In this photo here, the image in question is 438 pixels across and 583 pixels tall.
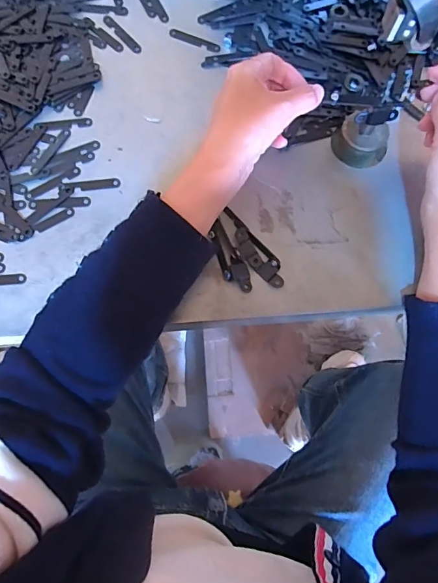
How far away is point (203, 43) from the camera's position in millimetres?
403

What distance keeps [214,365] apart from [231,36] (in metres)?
0.862

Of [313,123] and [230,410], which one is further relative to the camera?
[230,410]

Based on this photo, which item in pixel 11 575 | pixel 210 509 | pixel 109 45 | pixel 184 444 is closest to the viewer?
pixel 11 575

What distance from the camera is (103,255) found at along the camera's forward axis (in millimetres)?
291

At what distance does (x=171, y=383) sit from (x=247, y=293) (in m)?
0.686

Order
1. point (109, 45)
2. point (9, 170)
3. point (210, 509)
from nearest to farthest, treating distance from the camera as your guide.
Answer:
point (9, 170), point (109, 45), point (210, 509)

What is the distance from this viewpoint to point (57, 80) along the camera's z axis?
14.91 inches

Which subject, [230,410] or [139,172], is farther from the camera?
[230,410]

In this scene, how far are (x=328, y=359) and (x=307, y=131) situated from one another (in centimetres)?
73.7

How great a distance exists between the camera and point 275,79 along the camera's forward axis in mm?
331

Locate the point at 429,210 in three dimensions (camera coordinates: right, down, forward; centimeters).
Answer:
(15.6, -6.0, 31.4)

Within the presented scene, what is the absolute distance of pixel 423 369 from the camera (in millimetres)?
313

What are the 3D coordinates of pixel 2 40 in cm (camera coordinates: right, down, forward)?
(-20.3, -23.6, 38.6)

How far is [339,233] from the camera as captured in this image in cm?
35.3

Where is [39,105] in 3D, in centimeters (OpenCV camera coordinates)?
(-16.2, -16.8, 37.2)

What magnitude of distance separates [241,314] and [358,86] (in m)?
0.236

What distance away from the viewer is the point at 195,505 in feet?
1.485

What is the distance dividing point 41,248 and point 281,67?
0.795 feet

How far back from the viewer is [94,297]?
0.284 metres

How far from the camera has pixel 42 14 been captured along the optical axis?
15.67 inches

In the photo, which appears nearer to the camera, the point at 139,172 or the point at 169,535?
the point at 169,535

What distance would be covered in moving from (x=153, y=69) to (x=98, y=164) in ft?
0.365
